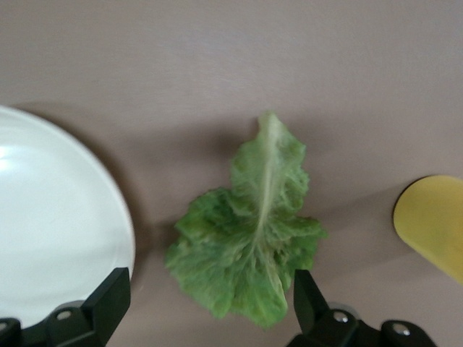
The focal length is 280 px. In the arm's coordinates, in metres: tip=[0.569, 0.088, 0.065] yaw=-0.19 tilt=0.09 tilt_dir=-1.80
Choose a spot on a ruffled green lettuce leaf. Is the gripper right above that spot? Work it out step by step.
Ruffled green lettuce leaf: pixel (249, 246)
Going straight down, the gripper lands at: (218, 239)
Gap right in the picture ≈ 0.025 m
Gap up in the picture ≈ -0.007 m
Picture right, in the arm's axes = (cos(yaw), sin(yaw)) = (cos(-0.19), sin(-0.19)) = (0.982, -0.189)
Picture up, in the arm's axes = (-sin(yaw), cos(yaw)) = (0.189, 0.982)
Move = gap right × picture right + gap up × picture up = 0.025 × (0.982, -0.189) + (-0.007) × (0.189, 0.982) = (0.023, -0.012) m
Target = tip + move = (0.569, 0.088) + (0.023, -0.012) = (0.592, 0.076) m
Length of the move = √(0.023² + (-0.012)²) = 0.026 m
Lined up (within 0.02 m)? 0.026 ≥ 0.02, so no
